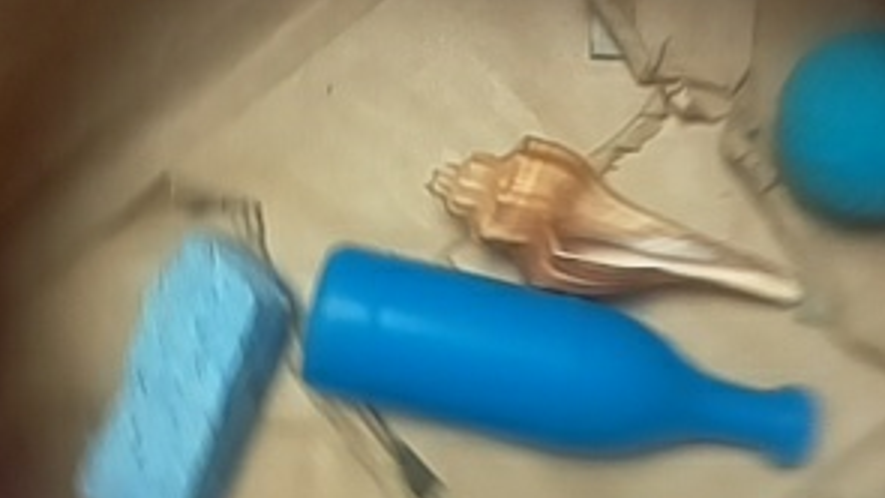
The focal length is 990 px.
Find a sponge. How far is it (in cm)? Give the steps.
Pixel: (214, 325)
Endpoints: (125, 375), (253, 425)
Span in pixels = √((253 - 125)² + (425 - 375)²) = 137 px
Real span ≈ 3.1 cm
Depth = focal length × real span / span in pixels = 990 × 3.1 / 137 = 22.4 cm
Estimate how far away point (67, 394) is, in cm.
24.5
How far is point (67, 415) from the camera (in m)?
0.24
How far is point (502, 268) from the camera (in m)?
0.23
